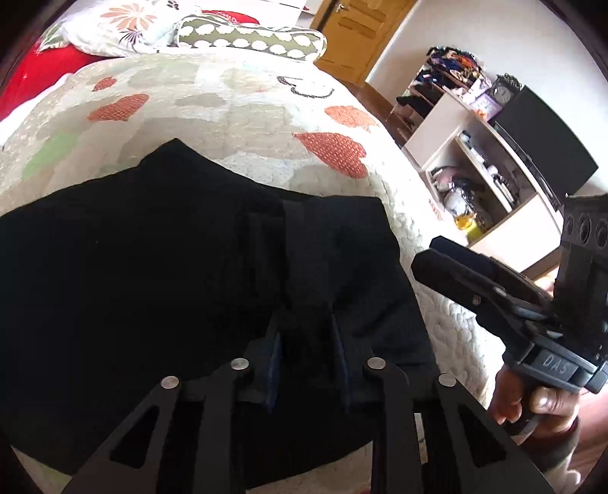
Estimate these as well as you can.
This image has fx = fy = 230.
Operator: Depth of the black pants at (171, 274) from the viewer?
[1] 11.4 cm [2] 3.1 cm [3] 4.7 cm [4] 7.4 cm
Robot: 1
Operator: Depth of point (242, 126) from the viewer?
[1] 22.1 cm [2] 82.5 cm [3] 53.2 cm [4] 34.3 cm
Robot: 1
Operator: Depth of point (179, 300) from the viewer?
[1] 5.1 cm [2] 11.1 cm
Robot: 2
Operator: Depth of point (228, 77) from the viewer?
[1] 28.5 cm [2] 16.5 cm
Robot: 1
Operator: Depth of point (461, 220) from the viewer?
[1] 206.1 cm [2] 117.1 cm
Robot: 2
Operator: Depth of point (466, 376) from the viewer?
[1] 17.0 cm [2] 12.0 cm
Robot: 1
